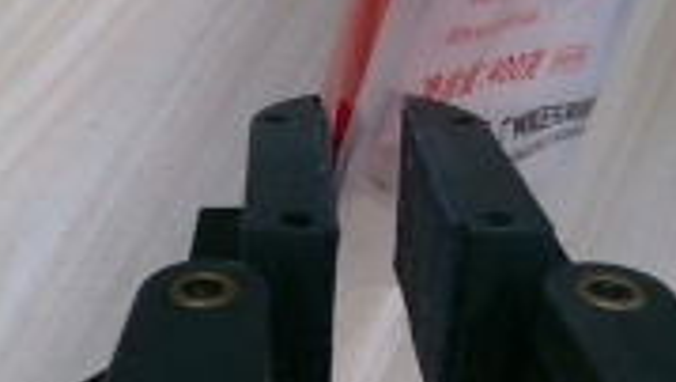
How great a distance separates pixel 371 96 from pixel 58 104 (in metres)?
0.151

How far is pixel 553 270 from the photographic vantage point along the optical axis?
0.259ft

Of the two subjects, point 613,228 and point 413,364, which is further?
point 613,228

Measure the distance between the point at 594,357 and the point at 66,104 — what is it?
197mm

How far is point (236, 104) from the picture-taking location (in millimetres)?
238

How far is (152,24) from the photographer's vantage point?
0.247 meters

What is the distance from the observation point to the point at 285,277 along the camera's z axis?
8.2cm

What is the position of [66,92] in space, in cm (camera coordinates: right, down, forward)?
(-7.9, -2.9, 23.4)

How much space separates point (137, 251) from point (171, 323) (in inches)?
5.93

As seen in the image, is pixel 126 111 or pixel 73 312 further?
pixel 126 111

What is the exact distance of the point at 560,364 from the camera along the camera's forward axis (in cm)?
7.2

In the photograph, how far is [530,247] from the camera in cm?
7.9

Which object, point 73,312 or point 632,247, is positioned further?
point 632,247

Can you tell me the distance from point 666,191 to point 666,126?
2.2cm

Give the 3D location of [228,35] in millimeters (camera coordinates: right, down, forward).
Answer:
(-34, -47, 247)

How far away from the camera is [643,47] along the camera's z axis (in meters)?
0.258

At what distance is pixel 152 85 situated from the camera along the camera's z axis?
238 mm

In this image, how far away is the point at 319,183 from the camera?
91 millimetres

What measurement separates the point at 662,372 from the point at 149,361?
4.1 centimetres

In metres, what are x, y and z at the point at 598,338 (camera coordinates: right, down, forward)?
(0.022, 0.012, 0.069)

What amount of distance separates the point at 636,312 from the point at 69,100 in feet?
0.637
